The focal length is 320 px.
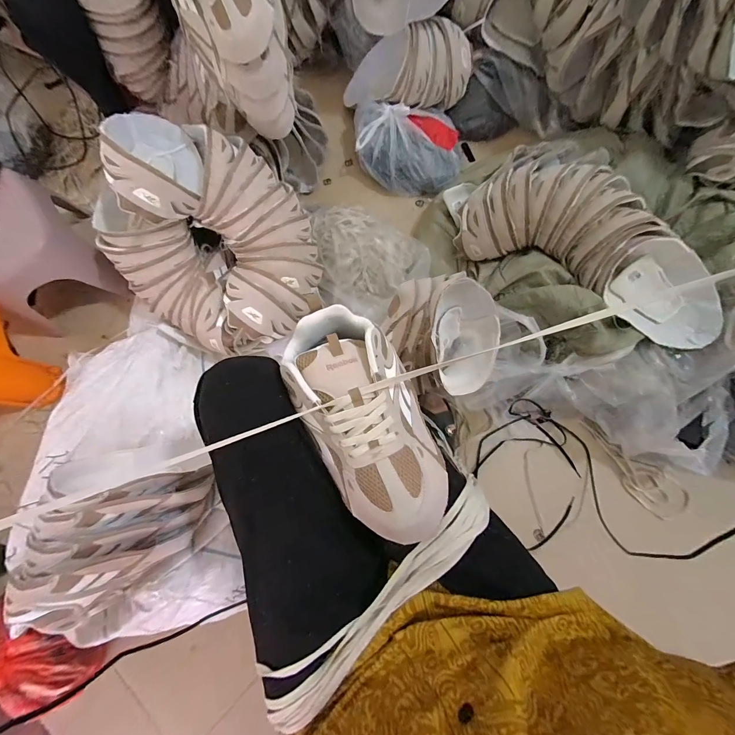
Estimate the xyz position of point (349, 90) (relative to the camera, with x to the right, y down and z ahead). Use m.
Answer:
(-0.048, -0.739, 0.865)

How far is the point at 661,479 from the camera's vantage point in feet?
2.229

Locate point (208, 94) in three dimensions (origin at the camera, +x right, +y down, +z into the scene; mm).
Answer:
(-306, -527, 628)

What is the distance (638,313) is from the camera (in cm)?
64.5

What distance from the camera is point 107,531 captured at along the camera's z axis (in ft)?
1.604

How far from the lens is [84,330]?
78.5 cm

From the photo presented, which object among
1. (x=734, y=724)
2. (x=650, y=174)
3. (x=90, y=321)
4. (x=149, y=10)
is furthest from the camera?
(x=90, y=321)

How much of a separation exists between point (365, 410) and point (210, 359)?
52.6 cm

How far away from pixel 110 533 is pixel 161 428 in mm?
199

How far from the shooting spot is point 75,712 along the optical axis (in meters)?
0.550

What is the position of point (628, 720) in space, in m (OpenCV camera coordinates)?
(0.155, 0.210, 0.192)

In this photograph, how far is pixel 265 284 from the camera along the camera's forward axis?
584mm

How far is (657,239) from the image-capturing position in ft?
1.926

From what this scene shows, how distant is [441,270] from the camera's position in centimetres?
72.2

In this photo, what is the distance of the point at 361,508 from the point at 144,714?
26.14 inches

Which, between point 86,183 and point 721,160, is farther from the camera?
point 86,183

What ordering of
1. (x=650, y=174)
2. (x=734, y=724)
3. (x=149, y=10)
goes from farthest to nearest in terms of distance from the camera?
1. (x=650, y=174)
2. (x=149, y=10)
3. (x=734, y=724)

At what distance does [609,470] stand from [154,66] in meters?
1.248

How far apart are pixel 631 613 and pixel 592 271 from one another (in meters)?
0.623

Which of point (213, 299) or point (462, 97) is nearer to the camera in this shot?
point (213, 299)

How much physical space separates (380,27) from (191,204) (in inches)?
24.91

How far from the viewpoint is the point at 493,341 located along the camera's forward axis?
63.0 cm

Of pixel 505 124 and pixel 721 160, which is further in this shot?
pixel 505 124
